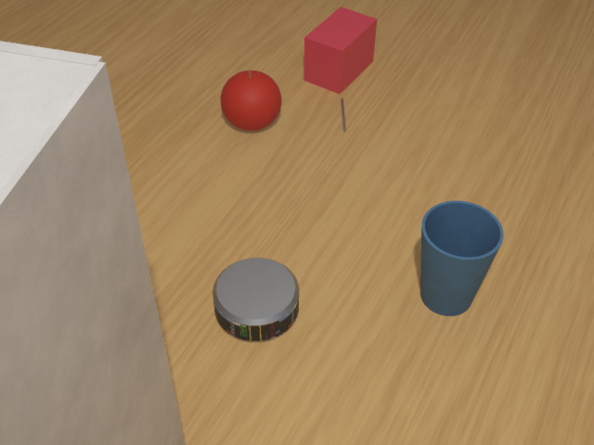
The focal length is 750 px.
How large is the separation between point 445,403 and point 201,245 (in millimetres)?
308

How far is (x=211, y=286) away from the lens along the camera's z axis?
2.553ft

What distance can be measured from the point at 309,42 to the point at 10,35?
0.456 meters

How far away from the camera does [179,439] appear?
2.043ft

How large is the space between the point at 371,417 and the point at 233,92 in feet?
1.418

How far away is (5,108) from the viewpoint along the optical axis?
33.9 cm

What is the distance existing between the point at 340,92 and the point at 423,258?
0.363 metres

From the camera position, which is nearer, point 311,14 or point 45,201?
point 45,201

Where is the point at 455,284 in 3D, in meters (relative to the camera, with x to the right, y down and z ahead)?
(0.149, 0.058, 0.707)

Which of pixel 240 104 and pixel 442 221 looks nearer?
pixel 442 221

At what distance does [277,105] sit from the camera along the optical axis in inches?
36.40

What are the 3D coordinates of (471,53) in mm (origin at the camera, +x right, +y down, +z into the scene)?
(252, -244, 1079)

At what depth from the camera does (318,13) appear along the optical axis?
115.1 cm

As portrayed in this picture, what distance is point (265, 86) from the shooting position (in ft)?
2.988

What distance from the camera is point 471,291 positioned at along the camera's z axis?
723mm

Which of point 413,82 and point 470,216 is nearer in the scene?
point 470,216

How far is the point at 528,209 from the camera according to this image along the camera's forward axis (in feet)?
2.820
